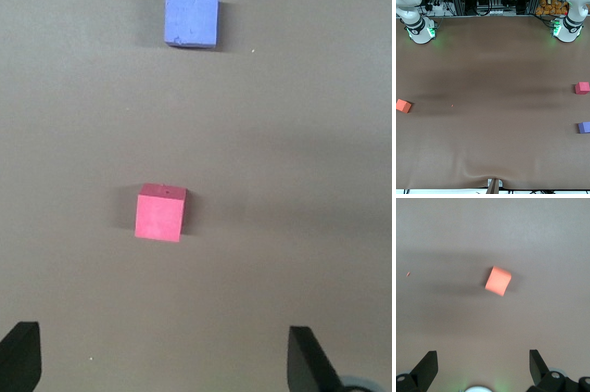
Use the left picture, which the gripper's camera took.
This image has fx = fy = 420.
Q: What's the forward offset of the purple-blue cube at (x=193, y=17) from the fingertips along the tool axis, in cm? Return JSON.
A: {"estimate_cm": 34.3}
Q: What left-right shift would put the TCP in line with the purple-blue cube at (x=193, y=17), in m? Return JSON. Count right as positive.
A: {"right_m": 0.013}
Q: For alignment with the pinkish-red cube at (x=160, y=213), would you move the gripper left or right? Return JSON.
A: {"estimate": "left"}
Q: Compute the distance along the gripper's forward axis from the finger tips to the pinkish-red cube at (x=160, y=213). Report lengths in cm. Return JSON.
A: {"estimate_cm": 38.8}
